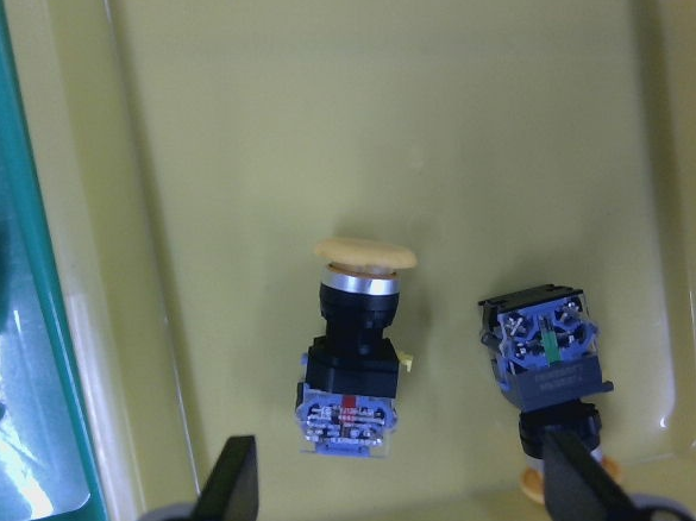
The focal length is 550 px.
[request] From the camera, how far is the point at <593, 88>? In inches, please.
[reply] Depth: 8.6 in.
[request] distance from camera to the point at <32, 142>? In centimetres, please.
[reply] Somewhere near 18.2 cm.
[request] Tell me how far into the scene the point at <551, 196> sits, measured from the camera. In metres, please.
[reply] That's 0.223 m.
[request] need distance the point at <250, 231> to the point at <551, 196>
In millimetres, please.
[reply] Roughly 121 mm in a straight line.
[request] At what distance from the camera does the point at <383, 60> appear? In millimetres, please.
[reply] I'd estimate 213 mm.
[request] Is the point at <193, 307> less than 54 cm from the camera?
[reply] Yes.
